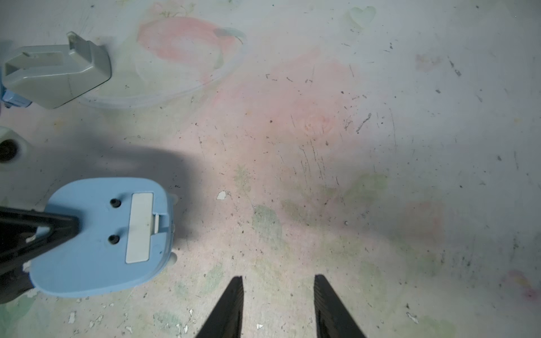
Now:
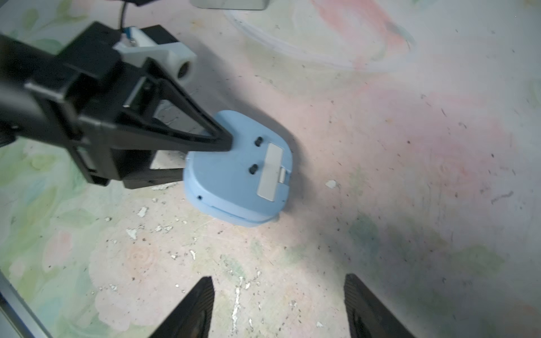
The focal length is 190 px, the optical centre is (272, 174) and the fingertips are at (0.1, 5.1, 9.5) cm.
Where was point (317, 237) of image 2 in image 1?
[228, 249]
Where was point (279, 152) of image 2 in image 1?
[148, 199]
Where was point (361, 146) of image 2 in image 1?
[234, 147]
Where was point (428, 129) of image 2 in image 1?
[283, 100]
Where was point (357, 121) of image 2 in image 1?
[222, 128]
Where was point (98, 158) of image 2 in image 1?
out of view
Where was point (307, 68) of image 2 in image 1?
[165, 107]
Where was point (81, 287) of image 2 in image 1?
out of view
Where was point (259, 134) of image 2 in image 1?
[113, 196]
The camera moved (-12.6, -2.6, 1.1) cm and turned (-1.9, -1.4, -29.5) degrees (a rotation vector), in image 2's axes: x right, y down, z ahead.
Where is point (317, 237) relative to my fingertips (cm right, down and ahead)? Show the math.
Same point in image 1: (228, 249)
Lens distortion: small
Corrected for the turn = (228, 249) rotated by (1.9, 1.4, 29.5) degrees = (204, 212)
Shift in x = 204 - 317 = -113 px
Pixels from centre = 204 - 272 = -68 px
Depth = (focal length × move right - pixels from centre × move ahead) / shift = (190 × (-12.6) - (-68) × 1.1) / (-113) = (-2394 - (-74.8)) / (-113) = -2319.2 / (-113) = 20.5 cm
Right of the camera ≈ 4.8 cm
Down from the camera ≈ 6.3 cm
From the fingertips = (right, down, depth) - fingertips = (4.8, 6.3, 20.5) - (0.1, 5.1, 9.5) = (4.7, 1.2, 11.0) cm
Between the fingers? no
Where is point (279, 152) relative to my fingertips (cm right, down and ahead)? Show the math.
Same point in image 1: (148, 199)
Lens distortion: small
Corrected for the turn = (148, 199) rotated by (1.9, 1.4, 29.5) degrees = (159, 130)
Shift in x = 159 - 279 = -120 px
Pixels from centre = 159 - 272 = -113 px
Depth = (focal length × move right - pixels from centre × move ahead) / shift = (190 × (-12.6) - (-113) × 1.1) / (-120) = (-2394 - (-124.3)) / (-120) = -2269.7 / (-120) = 18.9 cm
Right of the camera = (x - centre x) × depth / focal length = (279 - 272) × 18.9 / 190 = 0.7 cm
Down from the camera = (y - centre y) × depth / focal length = (152 - 174) × 18.9 / 190 = -2.2 cm
From the fingertips = (right, down, depth) - fingertips = (0.7, -2.2, 18.9) - (0.1, 5.1, 9.5) = (0.6, -7.3, 9.4) cm
Between the fingers? no
